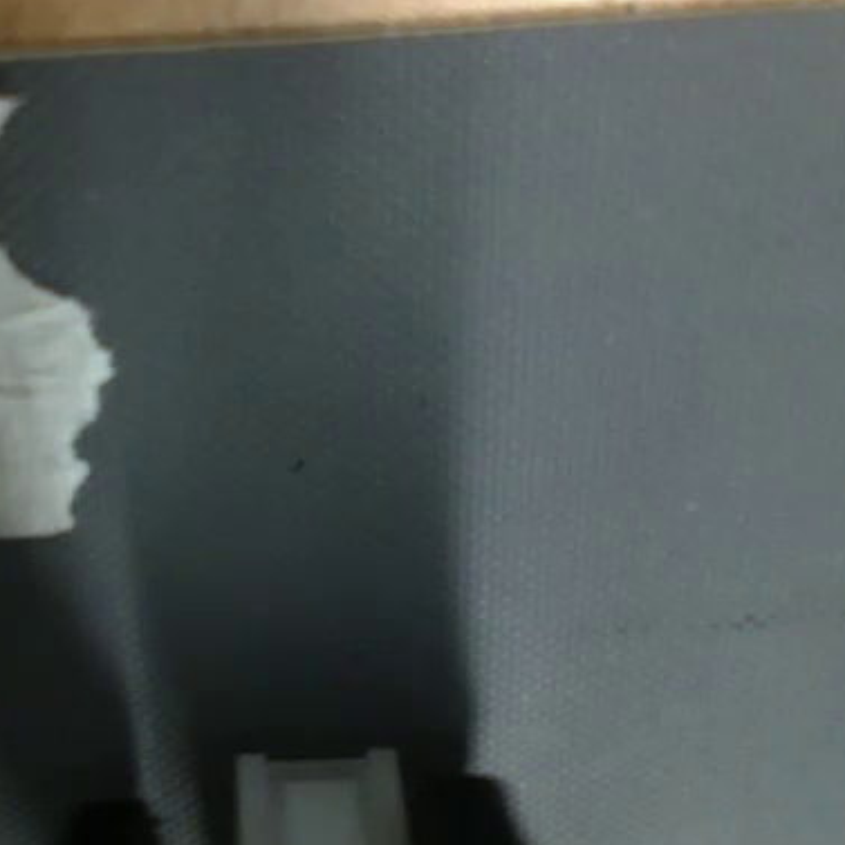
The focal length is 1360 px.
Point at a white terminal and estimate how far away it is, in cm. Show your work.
Pixel: (317, 828)
Endpoints: (237, 830), (410, 826)
Apparent span = sqrt((410 - 237)^2 + (830 - 826)^2) = 173 px
Actual span: about 1.2 cm
Distance from the camera = focal length * actual span / apparent span = 1360 * 1.2 / 173 = 9.4 cm
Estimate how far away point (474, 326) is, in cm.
8.2
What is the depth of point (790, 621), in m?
0.096
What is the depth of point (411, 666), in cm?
9.7
